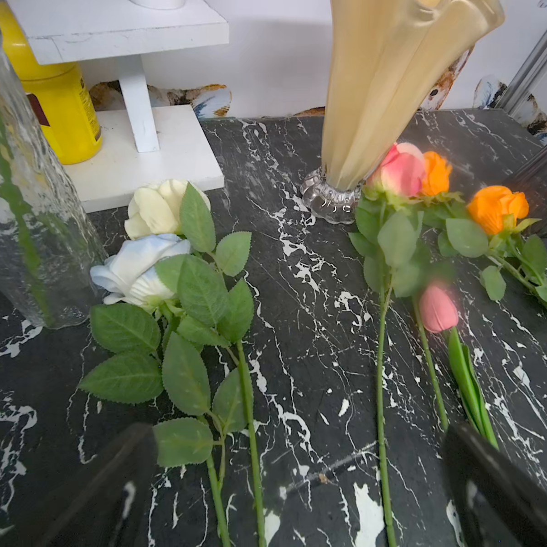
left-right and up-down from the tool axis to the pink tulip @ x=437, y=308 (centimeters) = 13.7 right / 8.7 down
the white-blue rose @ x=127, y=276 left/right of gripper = left
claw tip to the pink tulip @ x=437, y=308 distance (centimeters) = 25.4
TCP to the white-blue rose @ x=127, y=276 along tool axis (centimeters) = 15.4
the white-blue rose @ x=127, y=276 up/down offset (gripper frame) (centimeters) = 2.9 down
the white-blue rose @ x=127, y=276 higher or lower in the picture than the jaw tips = higher
